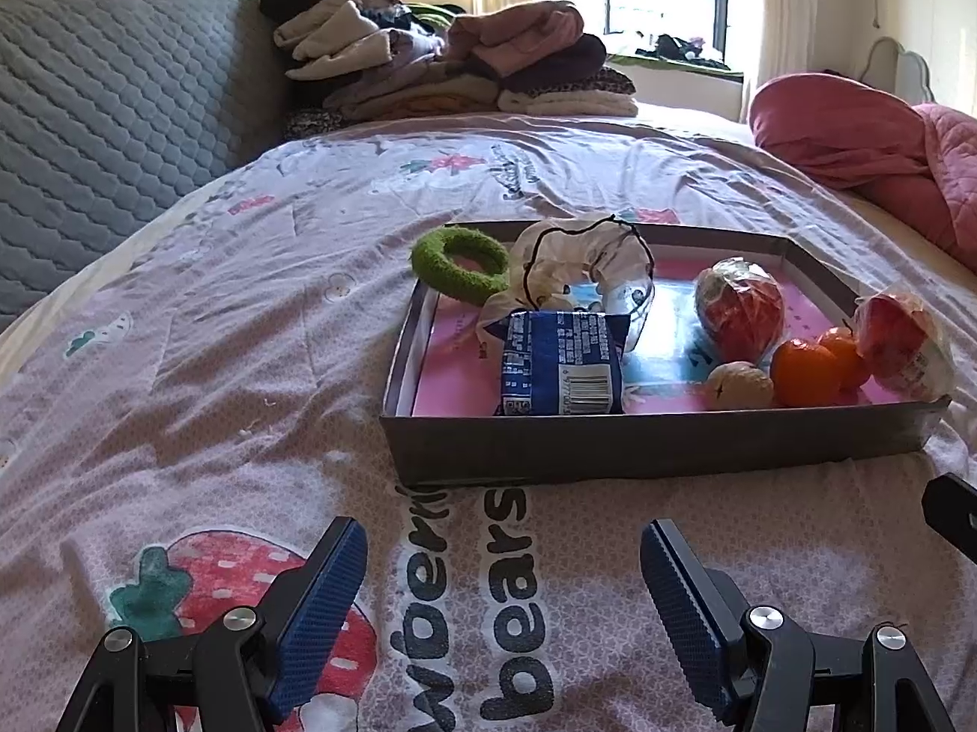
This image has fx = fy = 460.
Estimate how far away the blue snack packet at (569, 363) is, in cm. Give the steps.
Physical size: about 4.9 cm
Opposite edges: (502, 363), (619, 363)
Apparent size = 619 - 502 = 117 px
Distance from the camera = focal length * physical size / apparent size = 460 * 4.9 / 117 = 19.3 cm
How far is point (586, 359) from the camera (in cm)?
19.1
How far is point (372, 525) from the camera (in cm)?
17.3
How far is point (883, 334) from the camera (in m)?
0.172
